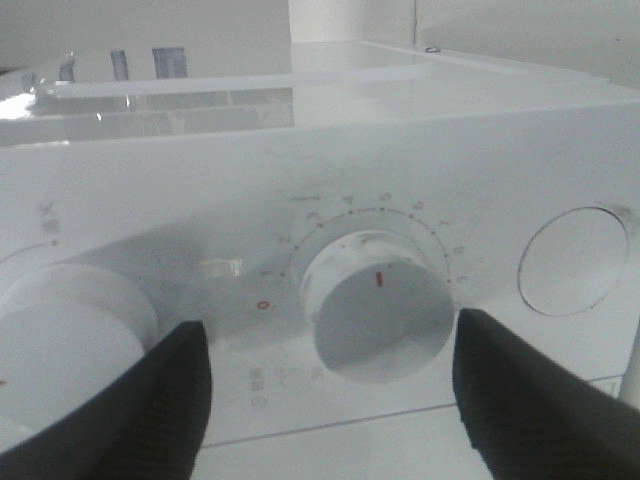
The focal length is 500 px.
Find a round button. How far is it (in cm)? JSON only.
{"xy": [574, 261], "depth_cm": 14.5}
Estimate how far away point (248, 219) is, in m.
0.123
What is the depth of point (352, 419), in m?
0.156
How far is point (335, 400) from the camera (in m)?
0.152
